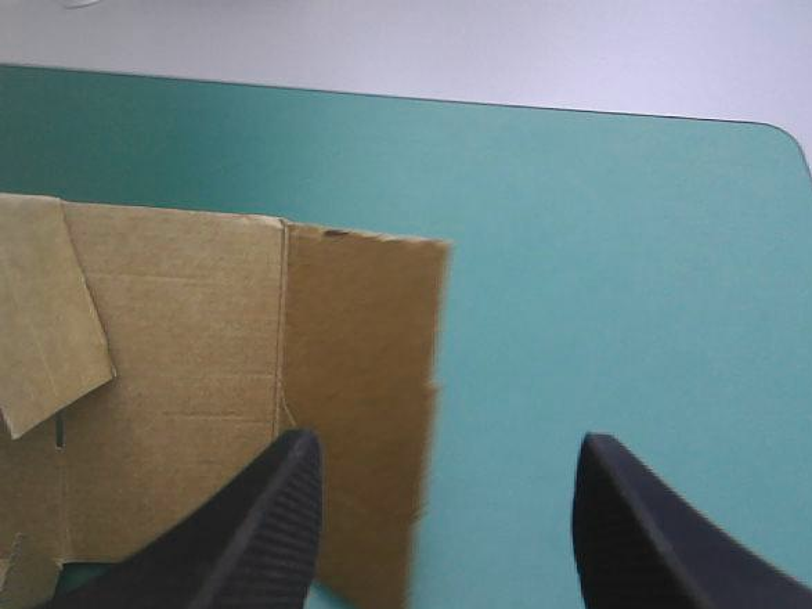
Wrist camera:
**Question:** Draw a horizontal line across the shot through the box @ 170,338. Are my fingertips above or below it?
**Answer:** In the shot, the fingertips are below the box @ 170,338.

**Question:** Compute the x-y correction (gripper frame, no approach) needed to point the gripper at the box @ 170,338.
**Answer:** Shift 13.2 cm left and 6.1 cm down.

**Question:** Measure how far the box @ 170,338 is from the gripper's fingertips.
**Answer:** I'd put it at 24.7 cm.

